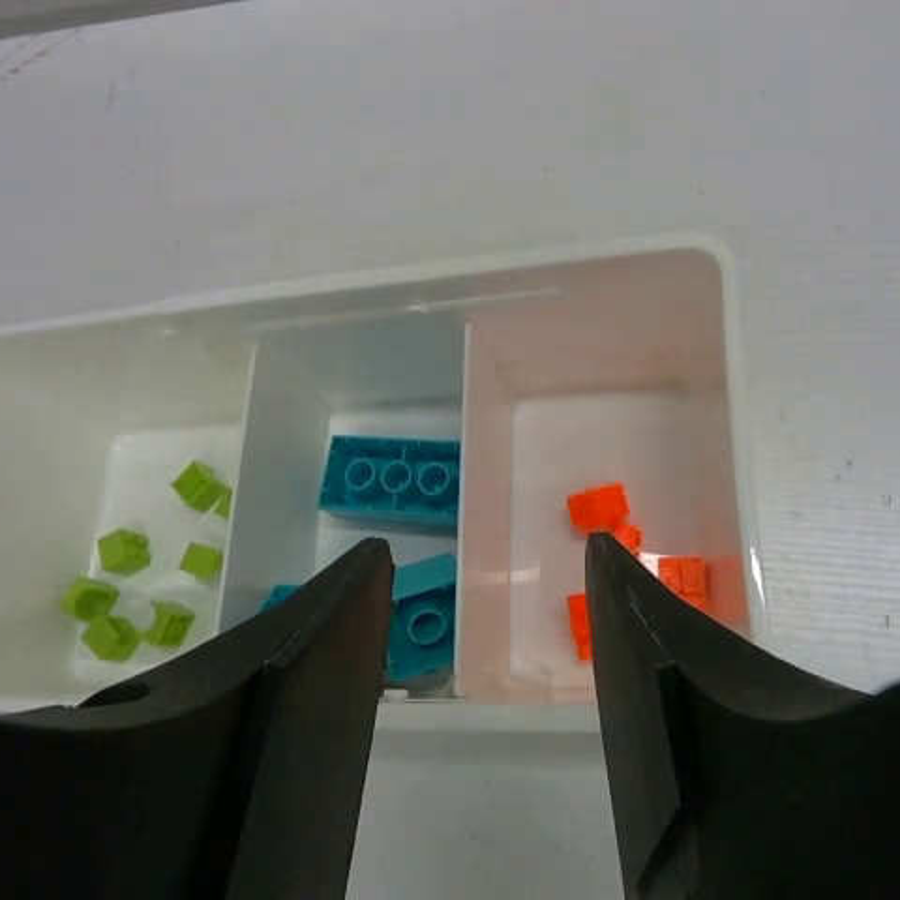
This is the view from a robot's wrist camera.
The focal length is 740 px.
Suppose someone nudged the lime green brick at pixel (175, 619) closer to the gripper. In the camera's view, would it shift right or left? Right
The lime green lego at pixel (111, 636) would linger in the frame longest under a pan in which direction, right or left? Left
